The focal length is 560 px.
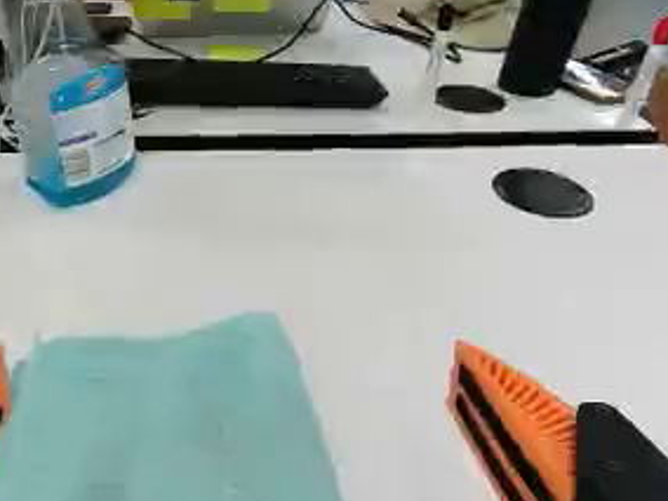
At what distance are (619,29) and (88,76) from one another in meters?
2.063

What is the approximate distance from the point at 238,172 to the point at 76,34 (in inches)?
8.14

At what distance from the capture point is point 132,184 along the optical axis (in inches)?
21.00

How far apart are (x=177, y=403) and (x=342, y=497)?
0.109 m

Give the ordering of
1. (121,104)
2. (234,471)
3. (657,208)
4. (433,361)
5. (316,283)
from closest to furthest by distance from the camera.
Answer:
(234,471), (433,361), (316,283), (121,104), (657,208)

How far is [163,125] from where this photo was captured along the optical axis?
629mm

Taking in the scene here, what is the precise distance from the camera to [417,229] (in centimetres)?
52.5

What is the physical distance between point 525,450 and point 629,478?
0.023 m

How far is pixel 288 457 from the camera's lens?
0.318 meters

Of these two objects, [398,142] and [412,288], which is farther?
[398,142]

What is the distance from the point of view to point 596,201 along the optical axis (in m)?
0.600

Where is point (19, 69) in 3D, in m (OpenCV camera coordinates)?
(-0.265, -0.154, 0.428)

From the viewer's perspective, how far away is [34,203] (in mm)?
488

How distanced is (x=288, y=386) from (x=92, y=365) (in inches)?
5.01

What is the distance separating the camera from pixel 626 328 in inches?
17.90

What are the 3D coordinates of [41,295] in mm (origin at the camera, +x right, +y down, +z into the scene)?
(-223, 35, 394)

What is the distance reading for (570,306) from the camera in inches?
18.32

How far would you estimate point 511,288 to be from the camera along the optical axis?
18.68 inches

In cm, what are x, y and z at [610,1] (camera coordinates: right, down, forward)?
(86.6, -80.7, 198.9)

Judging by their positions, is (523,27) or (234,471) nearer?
(234,471)

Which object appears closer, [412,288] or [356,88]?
[412,288]

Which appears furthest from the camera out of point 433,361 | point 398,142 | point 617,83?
point 617,83

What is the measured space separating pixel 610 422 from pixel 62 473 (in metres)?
0.264
